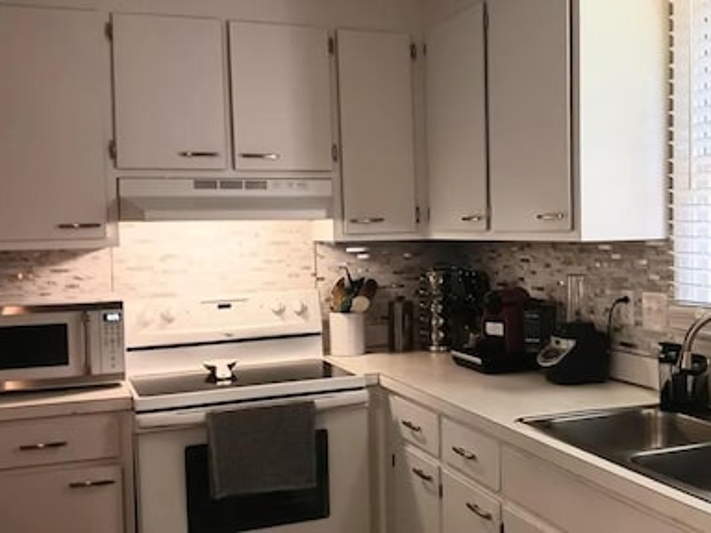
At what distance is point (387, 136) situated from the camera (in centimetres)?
349

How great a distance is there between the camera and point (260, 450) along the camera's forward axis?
293 centimetres

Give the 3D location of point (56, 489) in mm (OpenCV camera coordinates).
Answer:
(-883, 663, 2926)

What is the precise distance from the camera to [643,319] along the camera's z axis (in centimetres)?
279

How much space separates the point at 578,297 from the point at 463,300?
1.92 feet

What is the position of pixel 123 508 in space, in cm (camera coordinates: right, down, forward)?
(-70, 73, 297)

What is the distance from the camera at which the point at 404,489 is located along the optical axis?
303 cm

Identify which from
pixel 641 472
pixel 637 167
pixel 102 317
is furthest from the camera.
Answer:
pixel 102 317

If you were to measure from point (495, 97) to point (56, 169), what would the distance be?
1.41 metres

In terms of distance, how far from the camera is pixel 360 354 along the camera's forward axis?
3.64 meters

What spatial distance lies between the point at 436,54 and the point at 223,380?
1362 mm

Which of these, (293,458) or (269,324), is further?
(269,324)

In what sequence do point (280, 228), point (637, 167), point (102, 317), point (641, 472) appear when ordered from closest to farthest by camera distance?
point (641, 472)
point (637, 167)
point (102, 317)
point (280, 228)

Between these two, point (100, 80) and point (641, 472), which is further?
point (100, 80)

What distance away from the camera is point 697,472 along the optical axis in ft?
6.96

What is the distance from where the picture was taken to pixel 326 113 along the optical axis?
3.41 metres

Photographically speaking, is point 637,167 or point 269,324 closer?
point 637,167

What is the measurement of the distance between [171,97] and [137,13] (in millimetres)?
286

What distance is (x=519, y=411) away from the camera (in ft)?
8.09

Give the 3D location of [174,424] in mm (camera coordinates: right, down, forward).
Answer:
(-539, 476, 2925)

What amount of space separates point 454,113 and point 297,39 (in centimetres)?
62

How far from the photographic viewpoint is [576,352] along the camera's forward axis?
2.83 metres

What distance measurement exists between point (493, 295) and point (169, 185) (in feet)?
3.78
